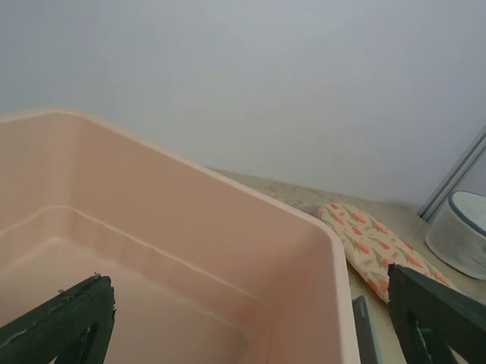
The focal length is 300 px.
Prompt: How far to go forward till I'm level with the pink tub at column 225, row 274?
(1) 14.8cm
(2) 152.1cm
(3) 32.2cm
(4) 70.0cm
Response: (1)

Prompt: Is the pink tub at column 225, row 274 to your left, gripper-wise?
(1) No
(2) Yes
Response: (2)

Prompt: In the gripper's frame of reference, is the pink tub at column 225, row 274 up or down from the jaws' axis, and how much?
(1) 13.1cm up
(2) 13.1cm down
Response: (2)

